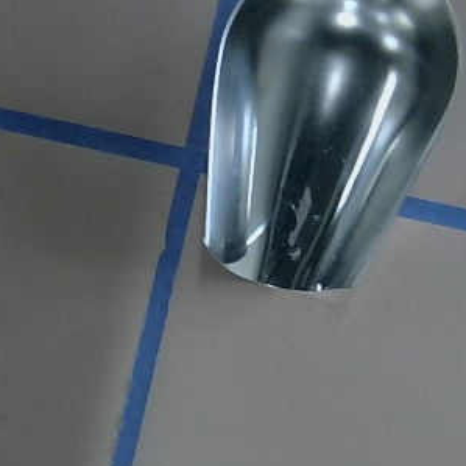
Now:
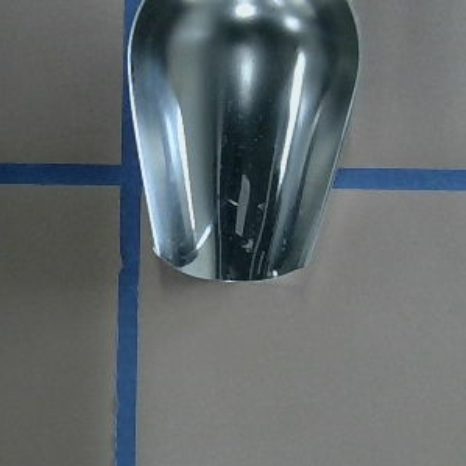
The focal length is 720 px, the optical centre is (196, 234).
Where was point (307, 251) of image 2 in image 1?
[358, 272]
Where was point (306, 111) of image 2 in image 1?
[386, 133]
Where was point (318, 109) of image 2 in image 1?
[399, 134]
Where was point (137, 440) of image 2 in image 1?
[144, 424]
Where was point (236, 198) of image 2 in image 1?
[295, 205]
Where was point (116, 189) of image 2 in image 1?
[174, 171]
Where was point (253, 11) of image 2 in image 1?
[354, 22]
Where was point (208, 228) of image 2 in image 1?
[260, 228]
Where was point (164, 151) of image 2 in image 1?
[235, 144]
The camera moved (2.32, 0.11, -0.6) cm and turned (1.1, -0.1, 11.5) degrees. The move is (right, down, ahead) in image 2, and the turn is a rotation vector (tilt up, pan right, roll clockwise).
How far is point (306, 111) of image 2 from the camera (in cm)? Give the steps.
Same point in image 1: (386, 133)
Lens distortion: small
Without the rotation = (386, 133) rotated by (-1.1, 0.1, -11.5) degrees = (364, 111)
Disparity in x = 364 - 306 = 58 px
Pixels from centre = 364 - 196 = 168 px
Depth = (focal length * move right - pixels from centre * move ahead) / disparity = (720 * 2.32 - 168 * (-0.6)) / 58 = (1670.4 - (-100.8)) / 58 = 1771.2 / 58 = 30.5 cm
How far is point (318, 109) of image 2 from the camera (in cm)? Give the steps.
Same point in image 1: (399, 134)
Lens distortion: small
Without the rotation = (399, 134) rotated by (-1.1, 0.1, -11.5) degrees = (377, 109)
Disparity in x = 377 - 318 = 59 px
Pixels from centre = 377 - 196 = 181 px
Depth = (focal length * move right - pixels from centre * move ahead) / disparity = (720 * 2.32 - 181 * (-0.6)) / 59 = (1670.4 - (-108.6)) / 59 = 1779 / 59 = 30.2 cm
